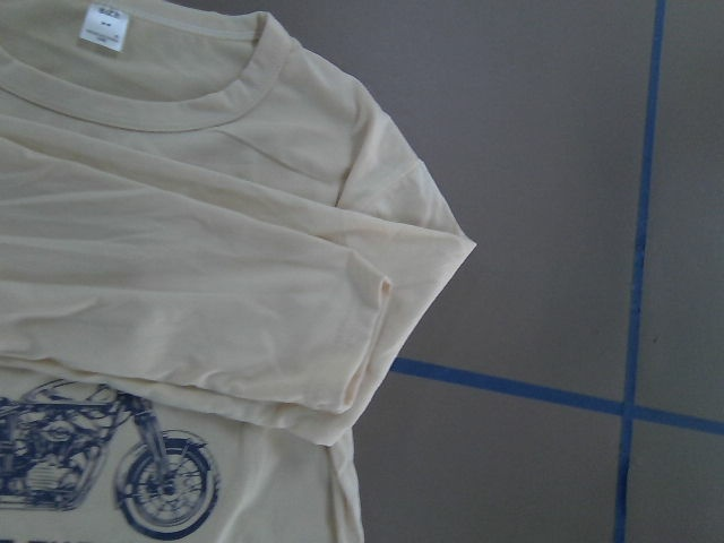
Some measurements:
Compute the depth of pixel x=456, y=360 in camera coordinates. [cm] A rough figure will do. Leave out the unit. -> 35
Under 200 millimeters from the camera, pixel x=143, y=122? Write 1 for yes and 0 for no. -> 0
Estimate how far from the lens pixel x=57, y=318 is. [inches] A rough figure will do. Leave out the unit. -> 11
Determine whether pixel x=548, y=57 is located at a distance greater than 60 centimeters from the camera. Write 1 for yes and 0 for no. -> 0
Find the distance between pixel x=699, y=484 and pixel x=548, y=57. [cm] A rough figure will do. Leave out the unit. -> 35
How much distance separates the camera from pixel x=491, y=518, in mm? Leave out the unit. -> 336
